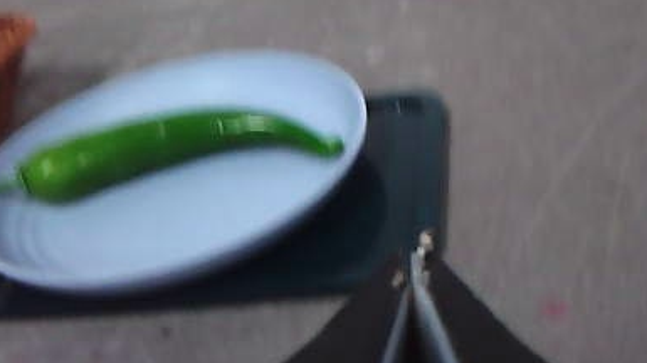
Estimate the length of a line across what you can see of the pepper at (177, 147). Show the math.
Actual size ≈ 14.6 cm
Opposite edges: (15, 175), (305, 126)
Apparent size = √((305 − 15)² + (175 − 126)²) = 294 px
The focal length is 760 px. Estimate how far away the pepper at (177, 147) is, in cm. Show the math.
Depth = focal length × actual size / apparent size = 760 × 14.6 / 294 = 37.7 cm
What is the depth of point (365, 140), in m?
0.42
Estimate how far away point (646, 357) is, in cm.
27.0
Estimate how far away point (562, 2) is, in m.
0.54
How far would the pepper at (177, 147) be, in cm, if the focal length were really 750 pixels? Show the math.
Depth = focal length × actual size / apparent size = 750 × 14.6 / 294 = 37.2 cm
